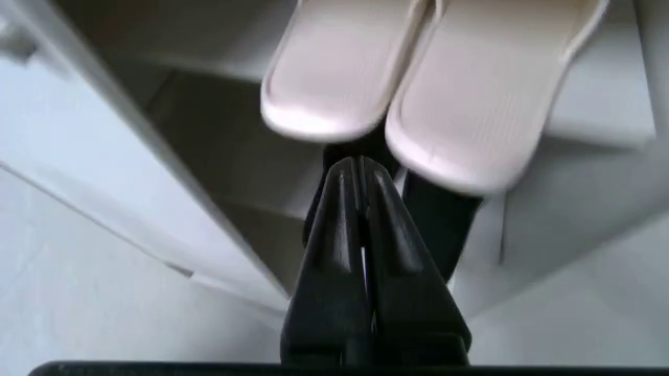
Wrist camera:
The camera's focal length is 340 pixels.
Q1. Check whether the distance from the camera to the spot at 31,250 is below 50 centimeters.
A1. no

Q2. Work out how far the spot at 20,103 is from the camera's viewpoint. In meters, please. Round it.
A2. It's roughly 0.25 meters from the lens.

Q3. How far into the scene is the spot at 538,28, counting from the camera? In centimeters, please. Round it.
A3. 20 centimeters or so.

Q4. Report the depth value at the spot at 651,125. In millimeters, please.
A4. The camera is 174 millimeters from the spot at 651,125.

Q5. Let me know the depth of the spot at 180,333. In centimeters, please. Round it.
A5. Close to 77 centimeters.

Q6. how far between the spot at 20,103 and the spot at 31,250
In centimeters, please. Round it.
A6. roughly 90 centimeters

